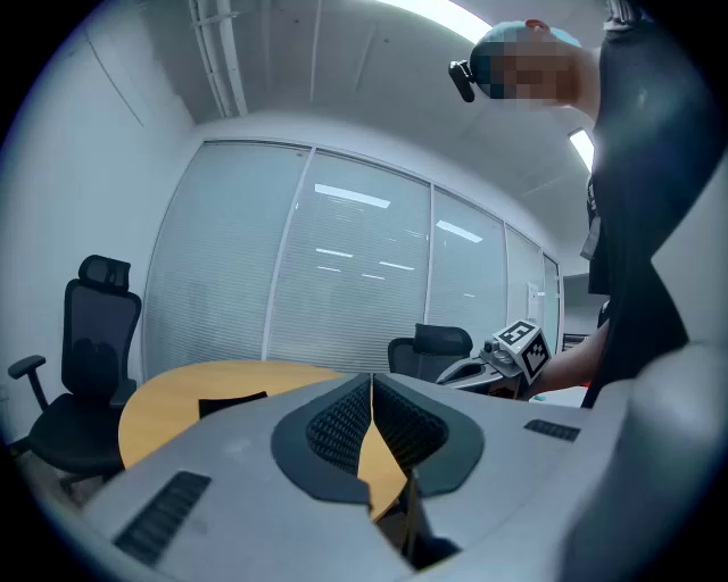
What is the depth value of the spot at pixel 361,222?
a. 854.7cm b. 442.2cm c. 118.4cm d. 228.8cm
c.
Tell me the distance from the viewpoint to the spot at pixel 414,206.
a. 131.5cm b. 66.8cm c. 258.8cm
a.
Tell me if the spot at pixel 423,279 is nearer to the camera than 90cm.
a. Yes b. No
b.
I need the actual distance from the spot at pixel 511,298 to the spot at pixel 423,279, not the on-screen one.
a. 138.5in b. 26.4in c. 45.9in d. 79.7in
c.
